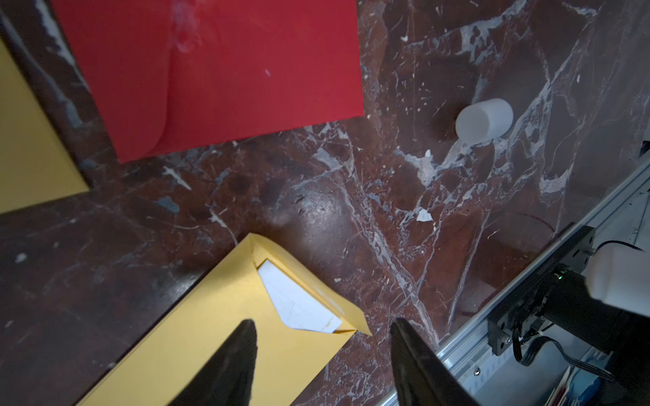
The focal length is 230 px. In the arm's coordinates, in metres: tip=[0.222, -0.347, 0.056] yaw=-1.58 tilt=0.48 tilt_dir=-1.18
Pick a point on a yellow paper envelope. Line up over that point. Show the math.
Yellow paper envelope: at (150, 377)
Where the gripper would land: (294, 280)
Error right in the picture ≈ -0.075 m
Error up in the picture ≈ -0.035 m
Picture right, in the arm's axes = (cos(yaw), sin(yaw)) = (cos(-1.58), sin(-1.58)) = (-0.009, -1.000)
Picture up, in the arm's axes = (-sin(yaw), cos(yaw)) = (1.000, -0.009)
Move = error right × picture right + error up × picture up = -0.075 × (-0.009, -1.000) + (-0.035) × (1.000, -0.009) = (-0.034, 0.075) m
New position = tip + move = (0.222, -0.347) + (-0.034, 0.075) = (0.188, -0.272) m
Length of the move = √((-0.034)² + 0.075²) = 0.082 m
Lined up to begin with (within 0.02 m)? 0.082 ≥ 0.02, so no
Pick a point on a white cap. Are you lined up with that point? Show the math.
White cap: at (484, 121)
Where the gripper would land: (294, 280)
Error right in the picture ≈ 0.119 m
Error up in the picture ≈ 0.079 m
Picture right, in the arm's axes = (cos(yaw), sin(yaw)) = (cos(-1.58), sin(-1.58)) = (-0.009, -1.000)
Picture up, in the arm's axes = (-sin(yaw), cos(yaw)) = (1.000, -0.009)
Move = error right × picture right + error up × picture up = 0.119 × (-0.009, -1.000) + 0.079 × (1.000, -0.009) = (0.078, -0.120) m
New position = tip + move = (0.222, -0.347) + (0.078, -0.120) = (0.300, -0.467) m
Length of the move = √(0.078² + (-0.120)²) = 0.143 m
Lined up (within 0.02 m)? 0.143 ≥ 0.02, so no
